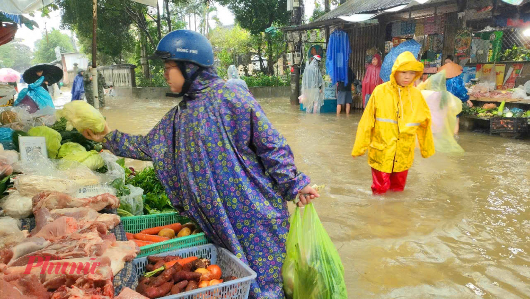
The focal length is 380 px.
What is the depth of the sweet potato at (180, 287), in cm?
186.5
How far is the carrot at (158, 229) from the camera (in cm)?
263.9
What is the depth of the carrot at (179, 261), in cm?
210.0
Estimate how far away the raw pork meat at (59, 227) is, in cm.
207.2
